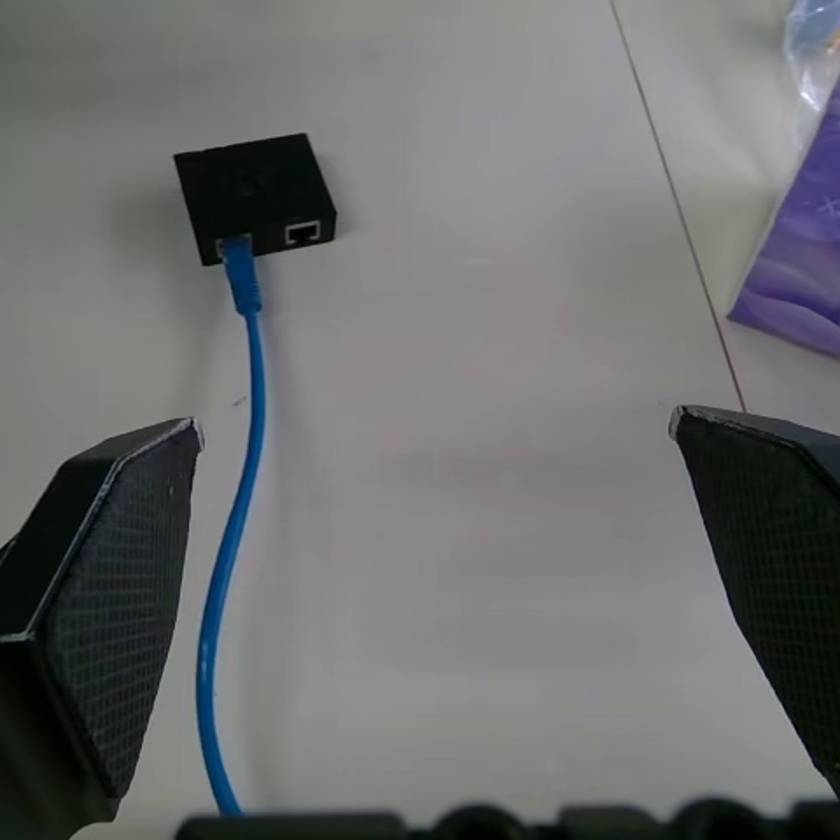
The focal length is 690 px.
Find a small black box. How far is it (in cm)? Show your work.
Position in the image: (263, 188)
Edges: (190, 210), (324, 184)
Span in the image = √((324 − 190)² + (210 − 184)²) = 136 px
True span ≈ 5.5 cm
Distance from the camera = focal length × true span ÷ span in the image = 690 × 5.5 ÷ 136 = 27.9 cm
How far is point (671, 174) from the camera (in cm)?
33.3
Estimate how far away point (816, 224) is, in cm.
24.3
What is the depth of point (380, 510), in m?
0.233
